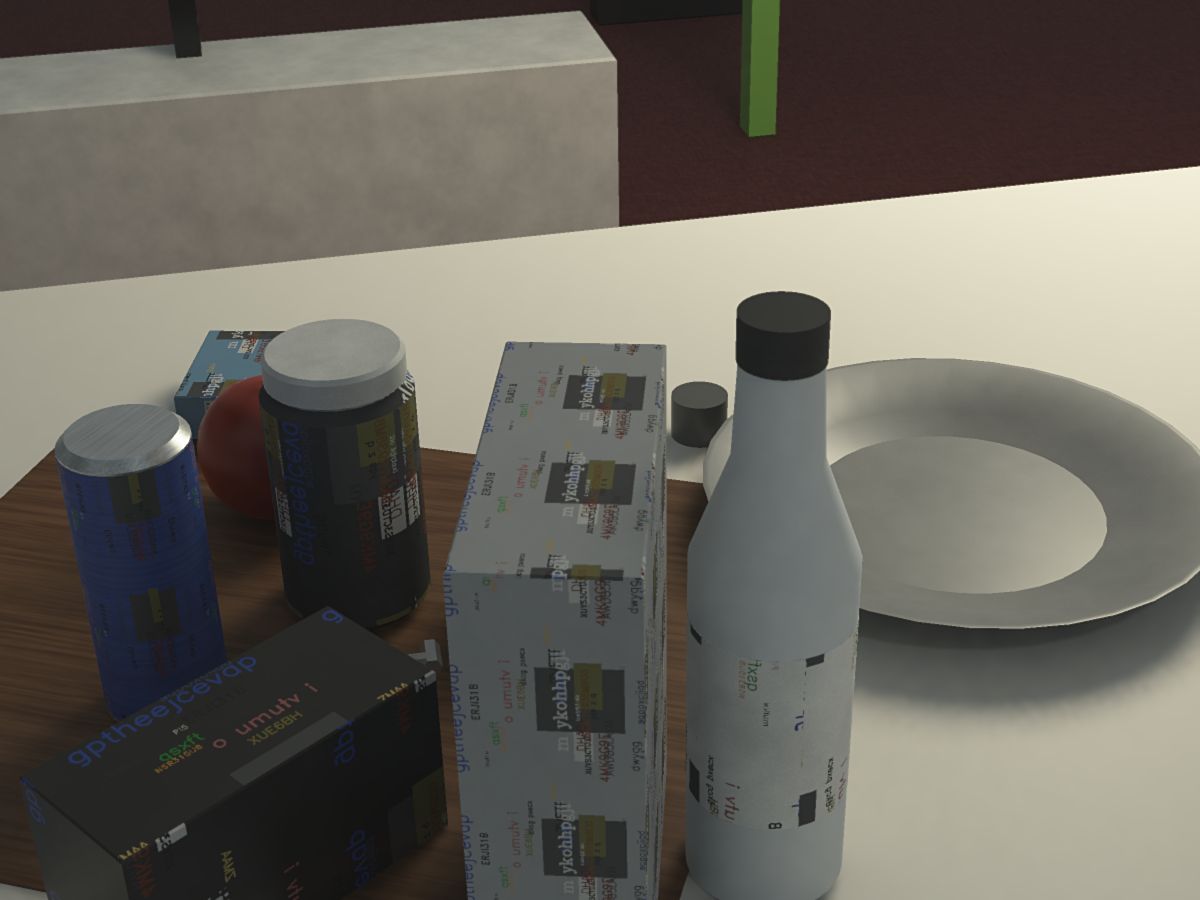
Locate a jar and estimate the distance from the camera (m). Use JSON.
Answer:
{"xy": [345, 470], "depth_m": 0.757}

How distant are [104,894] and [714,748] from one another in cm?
21.4

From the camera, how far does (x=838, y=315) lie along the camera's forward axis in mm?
1082

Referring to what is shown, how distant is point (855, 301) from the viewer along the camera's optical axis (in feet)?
3.604

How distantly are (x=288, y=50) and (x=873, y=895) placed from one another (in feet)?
6.530

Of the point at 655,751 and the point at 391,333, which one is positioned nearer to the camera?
the point at 655,751

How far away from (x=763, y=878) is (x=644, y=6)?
10.746 feet

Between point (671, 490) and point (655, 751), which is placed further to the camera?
point (671, 490)

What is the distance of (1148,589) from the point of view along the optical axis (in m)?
0.789

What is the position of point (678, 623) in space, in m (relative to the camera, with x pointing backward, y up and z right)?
(-0.808, -0.079, 0.036)

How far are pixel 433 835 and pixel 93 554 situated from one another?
17.5 cm

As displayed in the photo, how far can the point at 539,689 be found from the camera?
1.699 feet

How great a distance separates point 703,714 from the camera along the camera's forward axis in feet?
2.041

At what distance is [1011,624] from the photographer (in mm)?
764

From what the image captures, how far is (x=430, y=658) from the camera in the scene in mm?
776

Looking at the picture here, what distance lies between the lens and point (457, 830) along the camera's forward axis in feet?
2.273

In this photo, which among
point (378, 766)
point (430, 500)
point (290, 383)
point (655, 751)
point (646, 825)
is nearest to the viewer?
point (646, 825)

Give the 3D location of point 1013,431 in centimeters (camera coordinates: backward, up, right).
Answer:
(-93.9, 1.0, 22.0)
